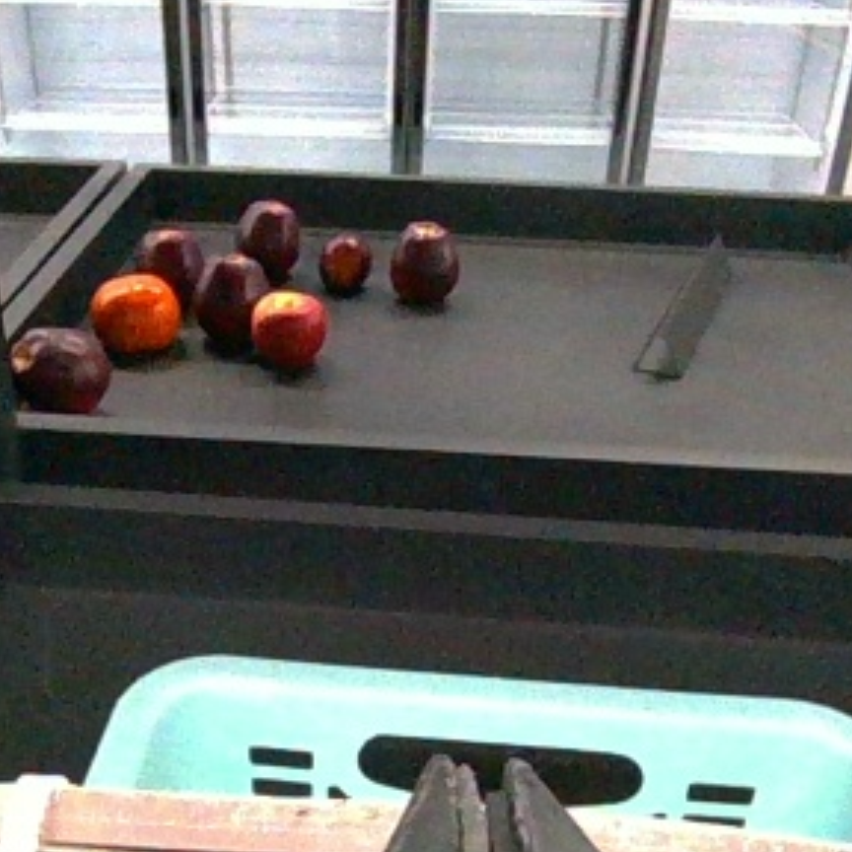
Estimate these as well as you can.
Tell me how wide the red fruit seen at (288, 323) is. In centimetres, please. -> 7.2 centimetres
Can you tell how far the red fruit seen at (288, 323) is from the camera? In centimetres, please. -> 114.1 centimetres
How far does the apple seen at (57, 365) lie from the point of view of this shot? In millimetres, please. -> 1011 millimetres
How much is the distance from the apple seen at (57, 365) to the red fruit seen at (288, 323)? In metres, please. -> 0.237 metres
